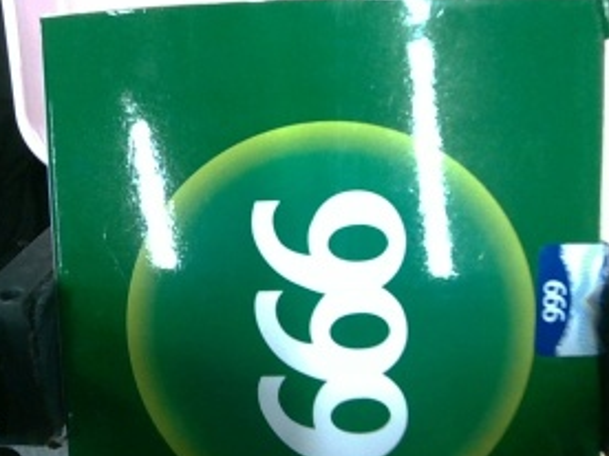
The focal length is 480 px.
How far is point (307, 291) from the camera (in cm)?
6.7
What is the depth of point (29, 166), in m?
0.348
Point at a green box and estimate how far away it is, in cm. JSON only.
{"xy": [325, 155], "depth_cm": 6.5}
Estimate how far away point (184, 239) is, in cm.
6.7
